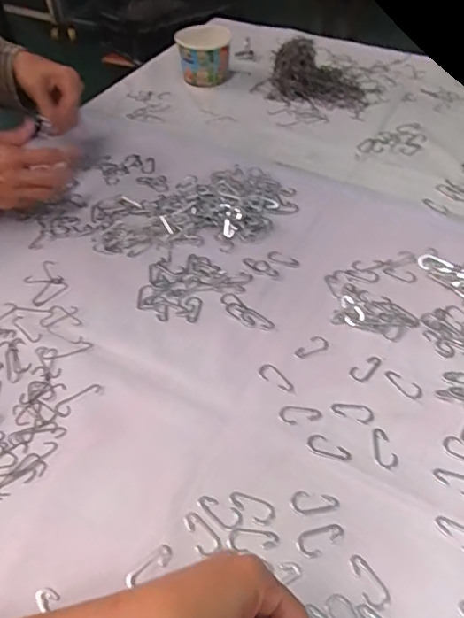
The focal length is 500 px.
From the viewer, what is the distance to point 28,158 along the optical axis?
21.66 inches

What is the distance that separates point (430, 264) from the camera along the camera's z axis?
0.56m

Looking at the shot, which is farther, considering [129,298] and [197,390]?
[129,298]

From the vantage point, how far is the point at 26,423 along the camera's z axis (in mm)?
439

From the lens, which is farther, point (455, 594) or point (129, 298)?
point (129, 298)

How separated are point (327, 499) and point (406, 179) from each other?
0.46m

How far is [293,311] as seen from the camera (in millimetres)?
520

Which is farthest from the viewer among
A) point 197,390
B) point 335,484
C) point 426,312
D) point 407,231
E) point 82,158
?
point 82,158

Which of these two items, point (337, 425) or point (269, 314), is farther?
point (269, 314)

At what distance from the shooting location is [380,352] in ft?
1.59

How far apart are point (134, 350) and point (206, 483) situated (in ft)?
0.51

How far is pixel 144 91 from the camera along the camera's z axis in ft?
2.77

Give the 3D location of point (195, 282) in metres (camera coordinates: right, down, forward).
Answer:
(-0.040, -0.029, 0.545)

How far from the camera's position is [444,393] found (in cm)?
45.6

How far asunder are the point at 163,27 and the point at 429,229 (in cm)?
88.9

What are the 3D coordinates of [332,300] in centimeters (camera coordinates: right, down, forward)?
(10.7, -0.9, 52.9)

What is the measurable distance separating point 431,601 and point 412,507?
0.07 m

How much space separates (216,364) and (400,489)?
193 millimetres

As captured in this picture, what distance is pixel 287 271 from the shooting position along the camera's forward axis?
1.834 ft

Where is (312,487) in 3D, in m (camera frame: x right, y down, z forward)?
(0.065, 0.144, 0.400)

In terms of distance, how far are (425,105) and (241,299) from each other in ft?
1.69

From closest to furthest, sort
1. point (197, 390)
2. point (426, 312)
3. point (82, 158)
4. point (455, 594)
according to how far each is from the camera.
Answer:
1. point (455, 594)
2. point (197, 390)
3. point (426, 312)
4. point (82, 158)

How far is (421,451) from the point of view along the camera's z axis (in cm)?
41.9
